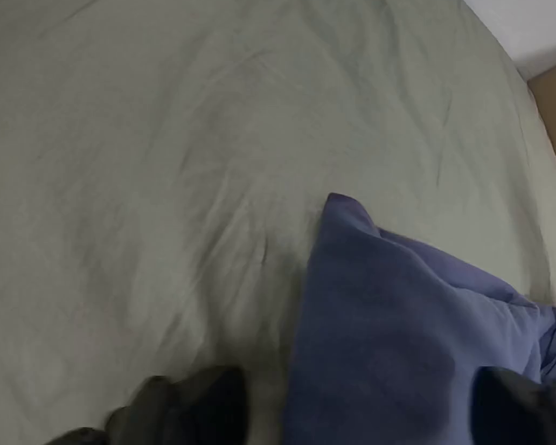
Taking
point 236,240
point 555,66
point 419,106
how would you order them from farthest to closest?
point 555,66 > point 419,106 > point 236,240

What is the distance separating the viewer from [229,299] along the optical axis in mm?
106

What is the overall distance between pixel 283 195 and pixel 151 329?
0.07 meters

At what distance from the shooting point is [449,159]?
0.22 metres

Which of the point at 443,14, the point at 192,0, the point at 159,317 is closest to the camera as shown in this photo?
the point at 159,317

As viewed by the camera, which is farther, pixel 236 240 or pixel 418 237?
pixel 418 237

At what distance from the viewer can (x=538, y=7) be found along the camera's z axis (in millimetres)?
601

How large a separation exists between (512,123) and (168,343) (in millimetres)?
557

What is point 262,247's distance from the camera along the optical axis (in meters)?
0.12

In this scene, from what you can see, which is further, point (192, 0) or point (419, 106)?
point (419, 106)

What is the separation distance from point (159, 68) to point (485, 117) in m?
0.37

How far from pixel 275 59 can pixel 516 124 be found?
50.0 cm

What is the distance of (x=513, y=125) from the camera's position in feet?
1.28

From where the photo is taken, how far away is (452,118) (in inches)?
9.73

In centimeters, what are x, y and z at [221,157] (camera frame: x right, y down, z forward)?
(-2.4, -2.6, 12.3)

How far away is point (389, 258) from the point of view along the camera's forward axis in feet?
0.41

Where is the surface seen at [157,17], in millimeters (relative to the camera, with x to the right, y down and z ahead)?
(-69, -102, 131)

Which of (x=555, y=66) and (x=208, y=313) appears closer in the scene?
(x=208, y=313)

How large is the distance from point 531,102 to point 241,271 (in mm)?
1042

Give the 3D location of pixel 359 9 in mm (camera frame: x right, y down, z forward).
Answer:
(61, -197, 232)

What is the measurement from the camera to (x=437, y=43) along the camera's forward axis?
315mm

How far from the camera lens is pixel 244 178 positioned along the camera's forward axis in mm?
125

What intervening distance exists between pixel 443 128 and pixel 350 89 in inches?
4.26
